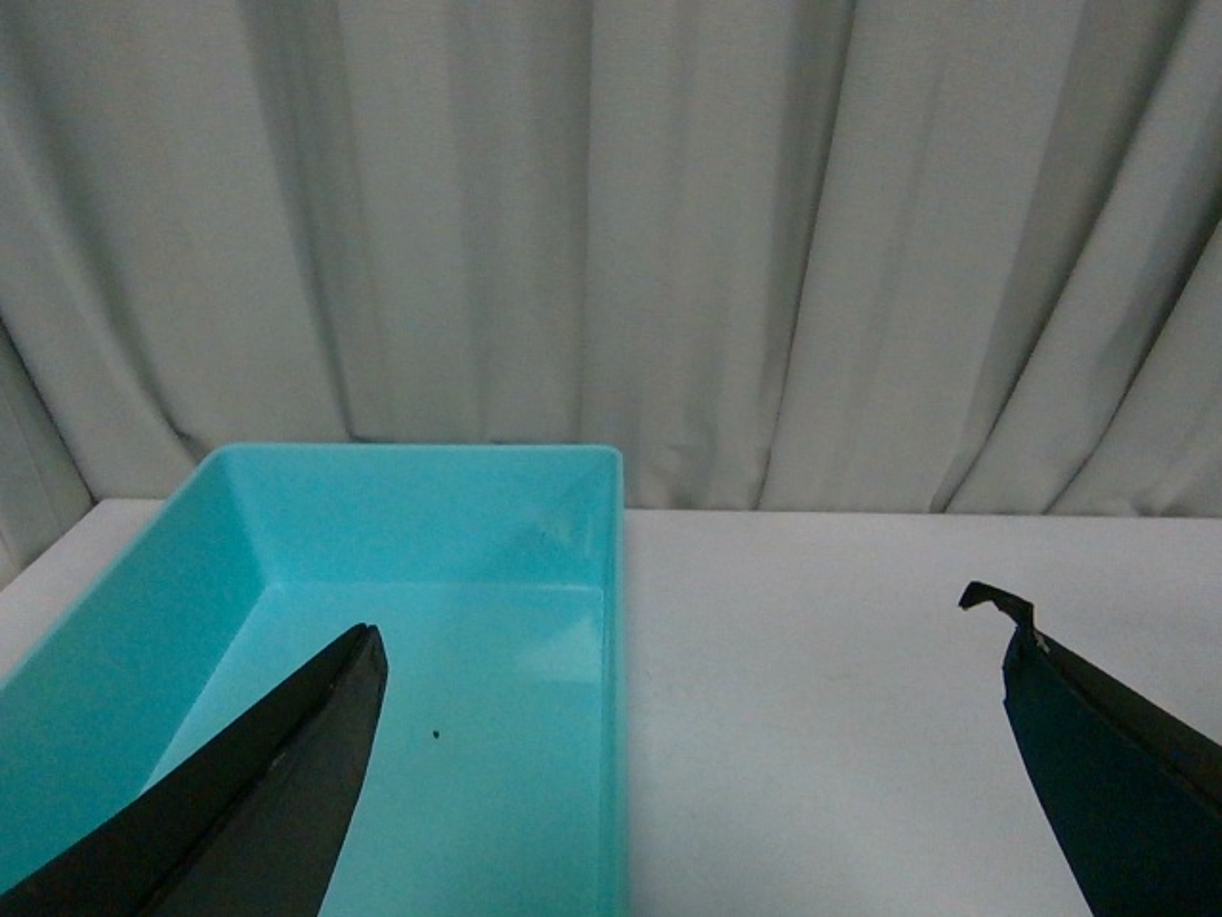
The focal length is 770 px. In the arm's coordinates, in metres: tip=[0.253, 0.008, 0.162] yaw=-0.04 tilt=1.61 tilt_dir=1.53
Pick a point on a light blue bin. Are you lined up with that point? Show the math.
Light blue bin: pixel (440, 826)
Going straight down, the gripper lands: below the picture
Error right in the picture ≈ -0.082 m
Error up in the picture ≈ 0.155 m
Picture right, in the arm's axes = (cos(yaw), sin(yaw)) = (cos(-0.04), sin(-0.04)) = (0.999, -0.040)
Picture up, in the arm's axes = (-sin(yaw), cos(yaw)) = (0.040, 0.999)
Move = error right × picture right + error up × picture up = -0.082 × (0.999, -0.040) + 0.155 × (0.040, 0.999) = (-0.076, 0.158) m
Goal = tip + move = (0.253, 0.008) + (-0.076, 0.158) = (0.177, 0.166) m
Length of the move = √((-0.076)² + 0.158²) = 0.175 m
Lined up (within 0.02 m)? 0.175 ≥ 0.02, so no
